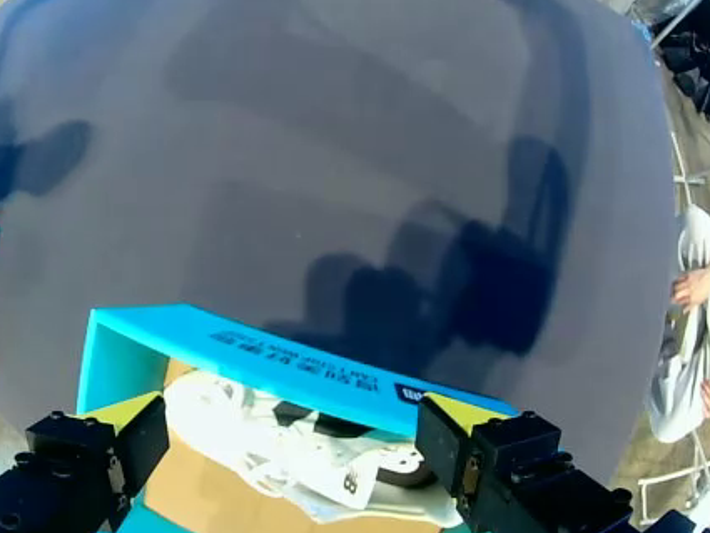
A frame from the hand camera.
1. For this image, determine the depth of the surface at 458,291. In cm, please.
34.2 cm
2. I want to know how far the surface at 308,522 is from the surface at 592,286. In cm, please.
41.2 cm
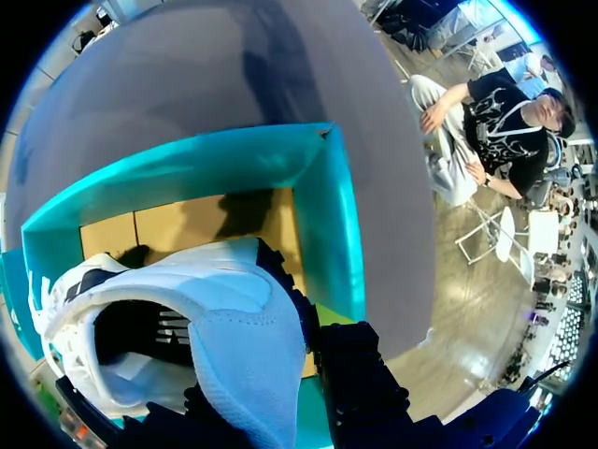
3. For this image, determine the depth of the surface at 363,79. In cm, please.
24.6 cm
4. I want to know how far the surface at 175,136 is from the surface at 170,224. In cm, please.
11.9 cm
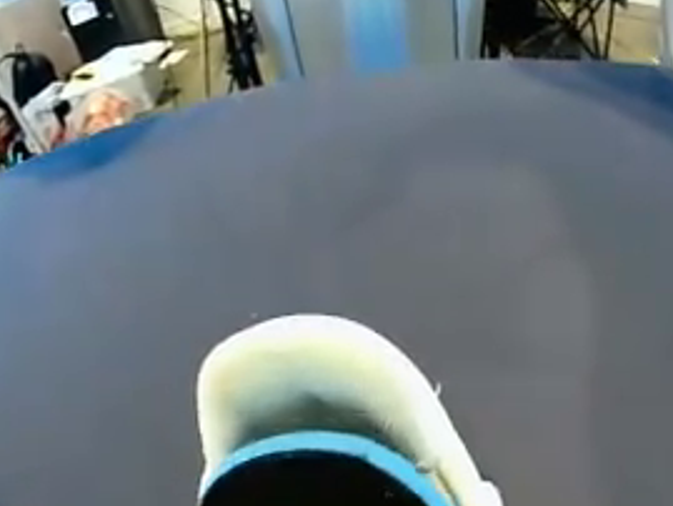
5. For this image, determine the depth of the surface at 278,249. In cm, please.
28.7 cm
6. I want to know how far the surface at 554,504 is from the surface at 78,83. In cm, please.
242.3 cm
